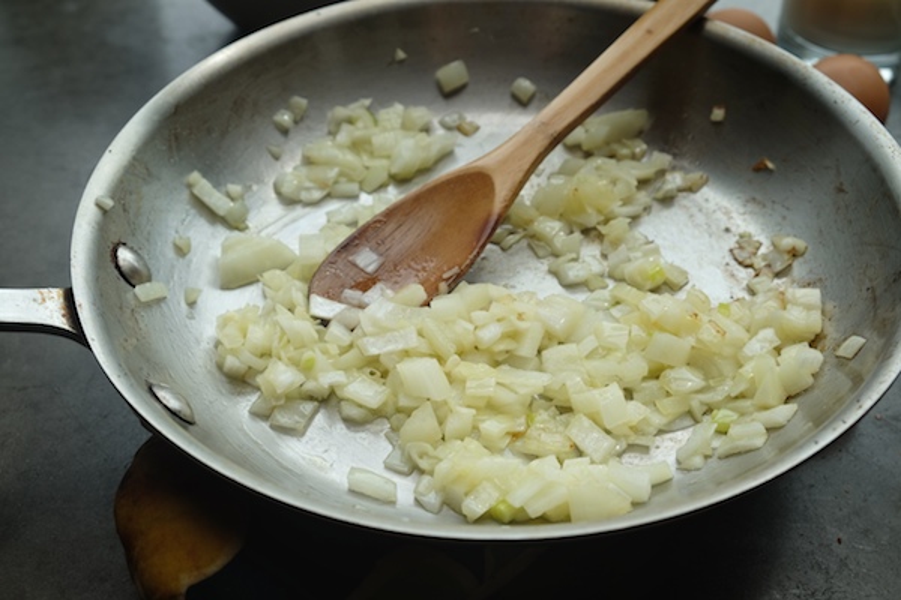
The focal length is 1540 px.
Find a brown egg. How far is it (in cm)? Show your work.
Pixel: (859, 81)
Endpoints: (826, 57), (888, 105)
Size in pixels = √((888 − 826)² + (105 − 57)²) = 78 px
Physical size ≈ 4.0 cm
Depth = focal length × physical size ÷ size in pixels = 1540 × 4.0 ÷ 78 = 79.0 cm
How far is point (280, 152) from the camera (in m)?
0.789
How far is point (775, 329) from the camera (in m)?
0.684
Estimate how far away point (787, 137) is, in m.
0.758
